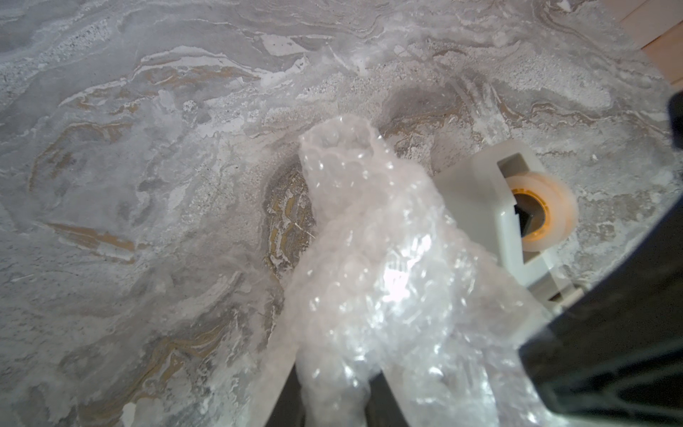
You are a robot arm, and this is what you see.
From where the picture was taken, the spot at pixel column 436, row 145 is about 20.4 cm away.
The distance between the lens and the spot at pixel column 150, row 238 is 14.7 cm.
Of the spot at pixel column 73, row 84 and the spot at pixel column 519, row 124, the one sitting further away is the spot at pixel column 519, row 124.
Measured in 3D, the distance from the spot at pixel column 73, row 84 to the spot at pixel column 519, row 124 is 35.6 cm.
Comparing the spot at pixel column 562, row 79 with the spot at pixel column 132, row 59, the object at greater depth is the spot at pixel column 562, row 79.
In this image, the depth of the spot at pixel column 139, row 275 is roughly 14.1 cm.
